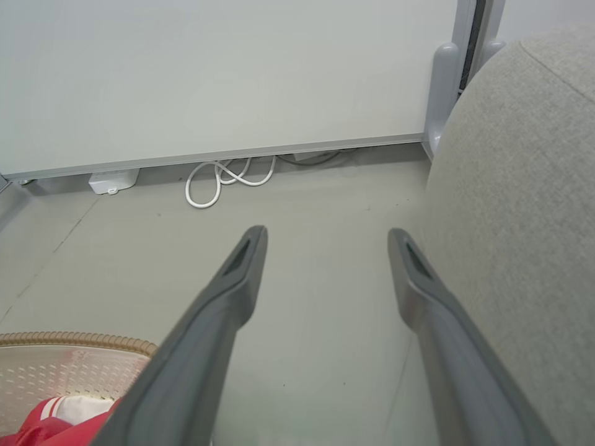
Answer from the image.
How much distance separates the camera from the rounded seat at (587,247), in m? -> 0.112
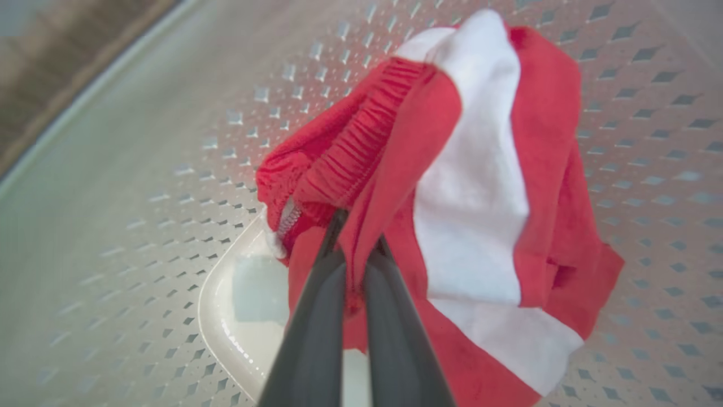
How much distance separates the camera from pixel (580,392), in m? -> 0.136
